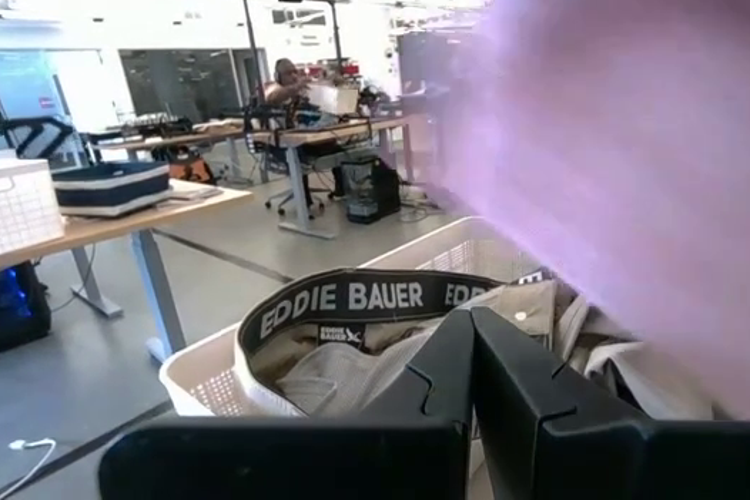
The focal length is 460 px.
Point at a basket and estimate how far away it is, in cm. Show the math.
Pixel: (16, 220)
Edge pixels: (17, 160), (17, 250)
Size in the image = 250 - 160 = 90 px
True size ≈ 23.4 cm
Depth = focal length * true size / size in the image = 460 * 23.4 / 90 = 119.6 cm
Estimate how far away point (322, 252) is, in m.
3.304
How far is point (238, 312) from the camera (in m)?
2.511
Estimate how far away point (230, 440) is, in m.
0.033
